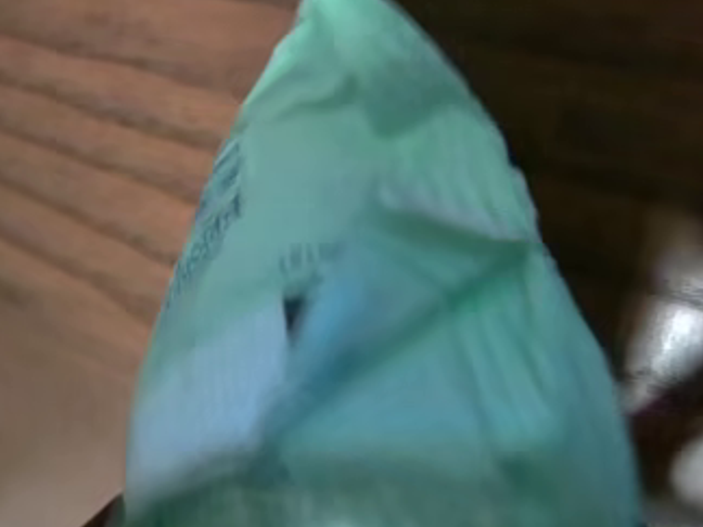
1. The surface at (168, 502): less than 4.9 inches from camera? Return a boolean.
True
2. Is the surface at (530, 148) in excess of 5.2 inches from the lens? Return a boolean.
False
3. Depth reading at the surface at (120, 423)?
6.5 inches.
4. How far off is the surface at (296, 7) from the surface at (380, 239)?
1.5 inches.
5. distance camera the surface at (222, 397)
2.5 inches.
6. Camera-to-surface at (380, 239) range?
2.6 inches.
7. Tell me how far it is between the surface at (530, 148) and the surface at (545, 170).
0.1 inches.
